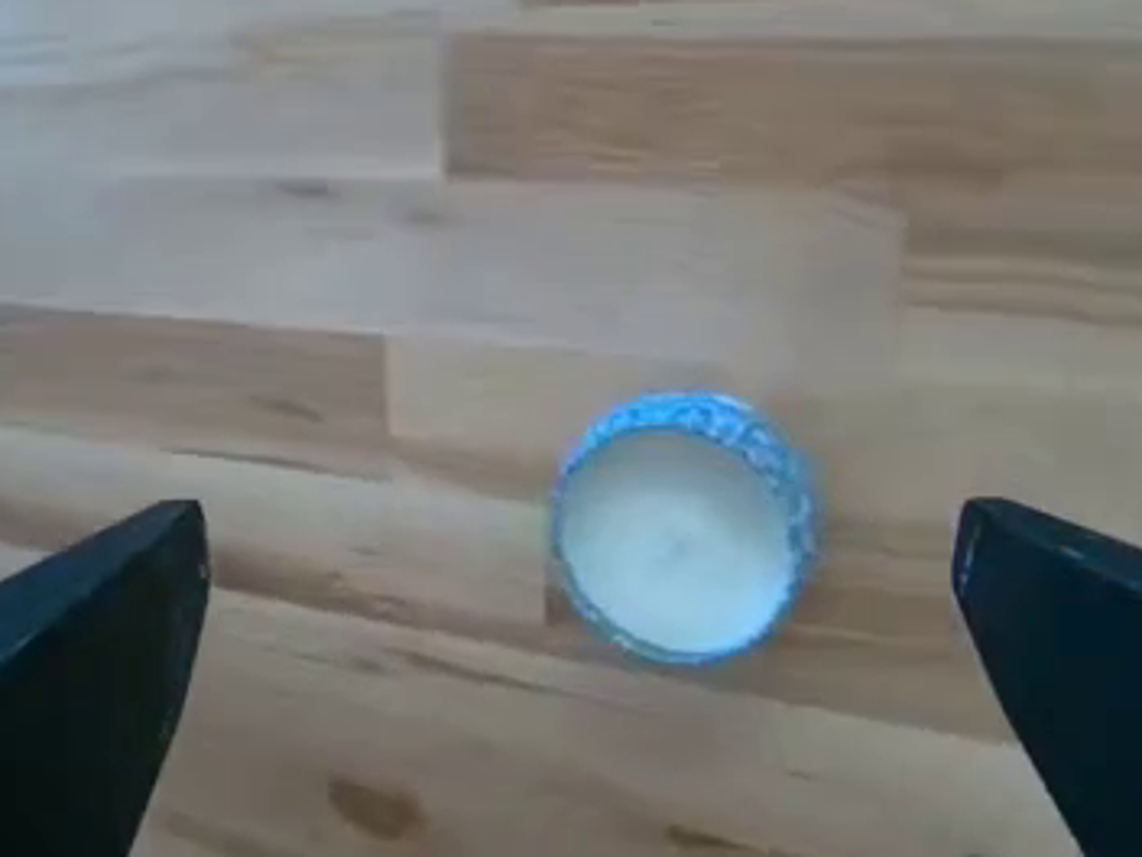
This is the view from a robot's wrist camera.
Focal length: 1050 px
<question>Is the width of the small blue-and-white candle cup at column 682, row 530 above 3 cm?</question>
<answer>yes</answer>
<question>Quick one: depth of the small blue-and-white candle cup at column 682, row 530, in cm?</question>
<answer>24.9 cm</answer>
